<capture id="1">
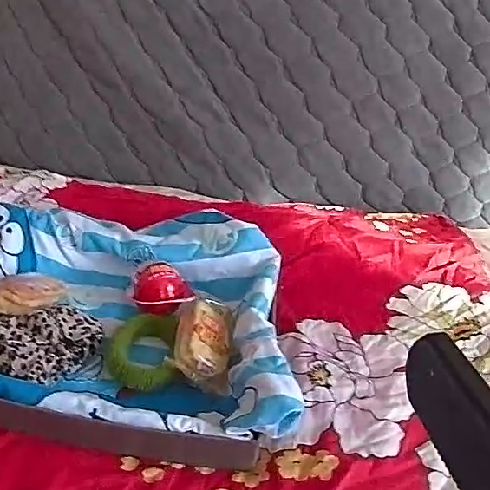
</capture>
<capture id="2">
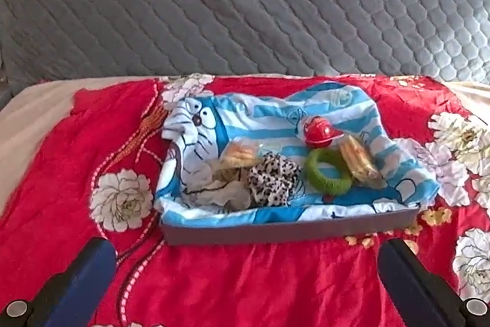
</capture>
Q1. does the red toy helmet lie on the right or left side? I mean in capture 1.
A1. left

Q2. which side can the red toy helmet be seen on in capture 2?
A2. right

